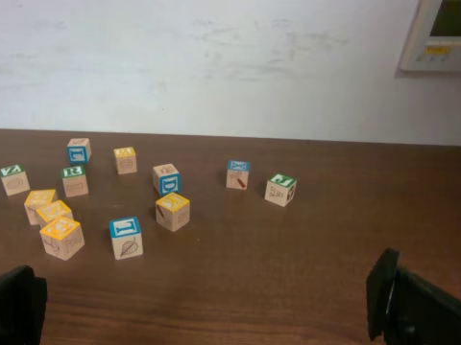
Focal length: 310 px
Find the true width of the block near (61, 235).
Answer:
46 millimeters
